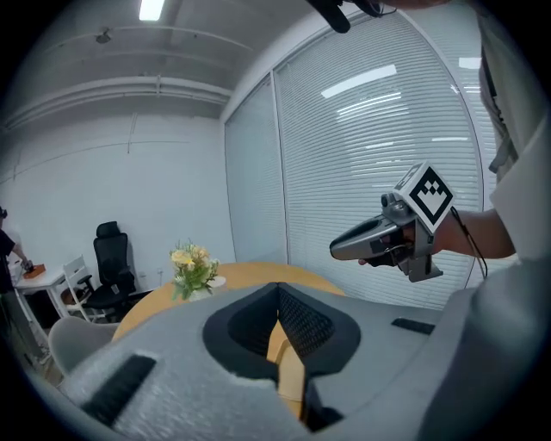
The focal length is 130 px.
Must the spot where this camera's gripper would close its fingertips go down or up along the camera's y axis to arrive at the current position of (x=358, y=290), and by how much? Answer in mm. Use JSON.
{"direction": "down", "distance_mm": 359}

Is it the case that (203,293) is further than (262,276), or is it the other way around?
(262,276)

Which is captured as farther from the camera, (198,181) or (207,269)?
(198,181)

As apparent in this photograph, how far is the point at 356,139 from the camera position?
0.533 meters

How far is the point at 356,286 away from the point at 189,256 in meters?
0.823

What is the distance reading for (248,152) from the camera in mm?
1243

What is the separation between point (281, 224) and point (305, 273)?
42.0 cm

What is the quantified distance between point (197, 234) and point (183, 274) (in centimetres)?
172.6

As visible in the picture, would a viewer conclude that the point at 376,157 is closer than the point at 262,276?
Yes

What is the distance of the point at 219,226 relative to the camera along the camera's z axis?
6.218 ft

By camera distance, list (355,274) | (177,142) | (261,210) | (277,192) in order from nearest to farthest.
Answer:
(355,274) < (277,192) < (261,210) < (177,142)

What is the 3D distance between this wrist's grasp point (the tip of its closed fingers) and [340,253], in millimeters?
112

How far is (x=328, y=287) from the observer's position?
0.581 meters

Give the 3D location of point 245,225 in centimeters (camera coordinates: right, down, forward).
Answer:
(-35.1, 6.2, 149.2)

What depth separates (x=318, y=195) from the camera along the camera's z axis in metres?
0.756

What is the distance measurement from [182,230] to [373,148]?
7.008ft

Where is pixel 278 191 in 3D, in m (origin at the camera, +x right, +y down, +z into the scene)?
(0.021, -0.220, 0.996)

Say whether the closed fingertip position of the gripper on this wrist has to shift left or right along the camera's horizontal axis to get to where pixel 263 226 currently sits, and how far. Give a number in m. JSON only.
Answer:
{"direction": "left", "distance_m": 0.121}

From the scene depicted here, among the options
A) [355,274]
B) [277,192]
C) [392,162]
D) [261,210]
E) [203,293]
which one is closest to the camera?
[203,293]

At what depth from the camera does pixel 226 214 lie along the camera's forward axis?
1.961m

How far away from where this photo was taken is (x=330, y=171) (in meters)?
0.676

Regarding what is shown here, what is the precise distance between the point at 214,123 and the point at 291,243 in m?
2.226

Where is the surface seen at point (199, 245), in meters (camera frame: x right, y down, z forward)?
(-1.122, 0.382, 1.728)

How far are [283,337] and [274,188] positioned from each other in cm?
94.4

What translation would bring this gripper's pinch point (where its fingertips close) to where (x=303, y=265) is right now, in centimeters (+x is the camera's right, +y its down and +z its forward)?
(19.7, 28.7, 81.2)

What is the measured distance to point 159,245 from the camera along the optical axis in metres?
1.400

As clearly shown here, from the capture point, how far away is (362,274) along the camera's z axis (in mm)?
611
